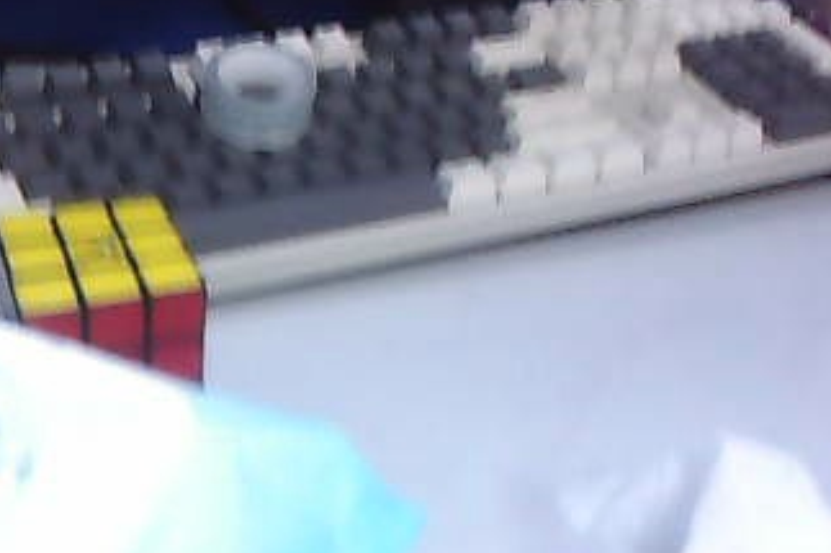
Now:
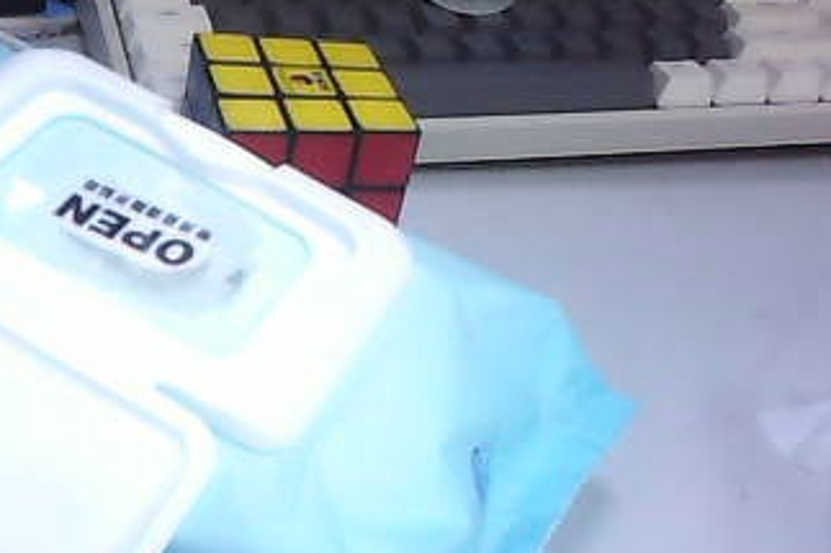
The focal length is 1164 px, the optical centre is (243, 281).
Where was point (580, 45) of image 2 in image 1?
[370, 162]
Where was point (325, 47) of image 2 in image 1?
[119, 211]
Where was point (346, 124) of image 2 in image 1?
[135, 293]
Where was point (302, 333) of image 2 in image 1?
[87, 511]
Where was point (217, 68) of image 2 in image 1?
[12, 251]
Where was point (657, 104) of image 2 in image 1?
[447, 207]
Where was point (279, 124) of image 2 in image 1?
[71, 301]
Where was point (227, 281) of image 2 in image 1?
[15, 473]
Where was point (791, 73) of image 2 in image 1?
[567, 160]
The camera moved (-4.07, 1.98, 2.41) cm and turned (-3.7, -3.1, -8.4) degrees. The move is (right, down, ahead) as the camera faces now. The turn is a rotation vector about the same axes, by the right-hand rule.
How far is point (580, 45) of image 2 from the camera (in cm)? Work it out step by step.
Same point in image 1: (370, 162)
Lens distortion: small
Corrected for the turn = (370, 162) rotated by (3.7, 3.1, 8.4) degrees = (457, 109)
Disparity in x = 457 - 580 = -123 px
Pixels from centre = 457 - 243 = 214 px
Depth = (focal length * move right - pixels from centre * move ahead) / disparity = (1164 * (-4.07) - 214 * 2.41) / (-123) = (-4737.48 - 515.74) / (-123) = -5253.22 / (-123) = 42.7 cm
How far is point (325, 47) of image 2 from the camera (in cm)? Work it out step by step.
Same point in image 1: (119, 211)
Lens distortion: small
Corrected for the turn = (119, 211) rotated by (3.7, 3.1, 8.4) degrees = (199, 123)
Disparity in x = 199 - 325 = -126 px
Pixels from centre = 199 - 243 = -44 px
Depth = (focal length * move right - pixels from centre * move ahead) / disparity = (1164 * (-4.07) - (-44) * 2.41) / (-126) = (-4737.48 - (-106.04)) / (-126) = -4631.44 / (-126) = 36.8 cm
